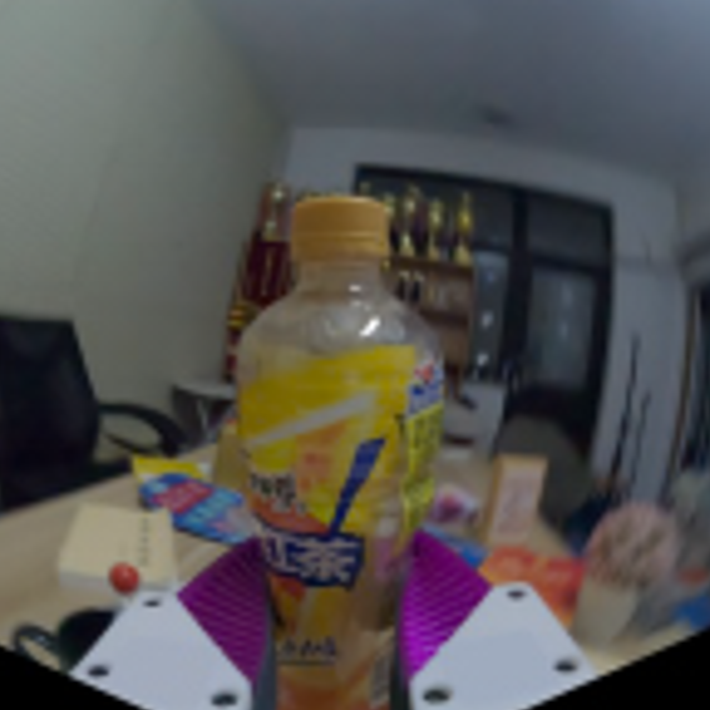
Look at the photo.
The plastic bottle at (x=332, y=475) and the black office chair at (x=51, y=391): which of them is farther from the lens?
black office chair
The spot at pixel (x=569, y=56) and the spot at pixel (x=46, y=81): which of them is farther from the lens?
spot at pixel (x=569, y=56)
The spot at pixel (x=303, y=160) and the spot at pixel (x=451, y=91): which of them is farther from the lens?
spot at pixel (x=303, y=160)
